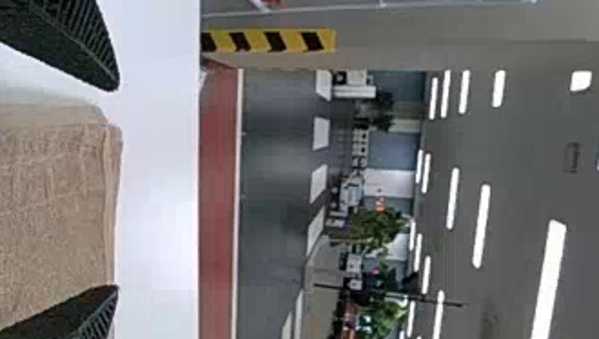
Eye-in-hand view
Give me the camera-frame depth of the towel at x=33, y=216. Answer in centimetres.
25.3 centimetres.
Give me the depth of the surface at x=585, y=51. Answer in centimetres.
192.1 centimetres.
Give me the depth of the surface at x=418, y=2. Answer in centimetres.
170.4 centimetres.
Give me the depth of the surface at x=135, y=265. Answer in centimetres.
38.4 centimetres.
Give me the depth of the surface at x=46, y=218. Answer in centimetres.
26.3 centimetres.
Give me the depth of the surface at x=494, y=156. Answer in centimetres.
586.7 centimetres.
